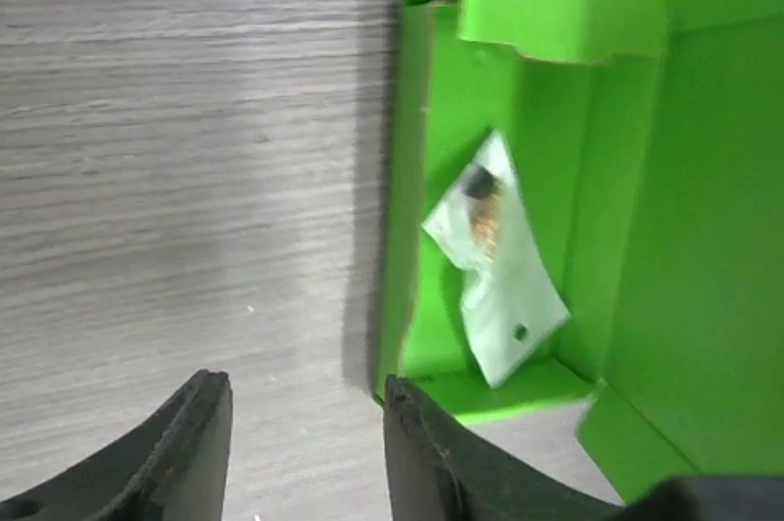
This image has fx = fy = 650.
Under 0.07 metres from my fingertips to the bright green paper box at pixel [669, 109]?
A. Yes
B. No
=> B
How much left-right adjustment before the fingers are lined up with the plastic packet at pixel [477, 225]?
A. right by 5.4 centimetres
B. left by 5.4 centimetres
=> A
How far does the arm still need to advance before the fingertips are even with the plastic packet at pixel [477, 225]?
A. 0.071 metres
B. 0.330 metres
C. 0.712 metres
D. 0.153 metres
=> A
